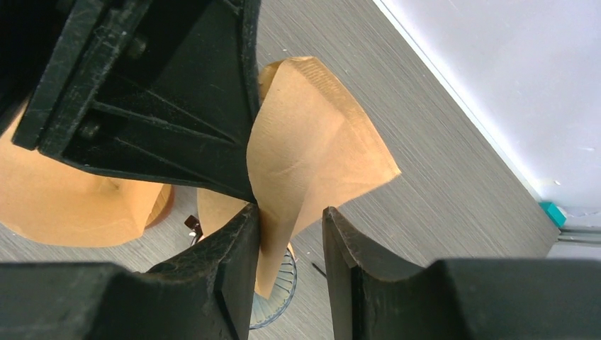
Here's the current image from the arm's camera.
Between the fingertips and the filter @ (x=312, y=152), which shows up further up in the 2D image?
The filter @ (x=312, y=152).
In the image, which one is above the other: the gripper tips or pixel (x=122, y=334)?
The gripper tips.
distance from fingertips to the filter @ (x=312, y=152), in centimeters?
4.1cm.
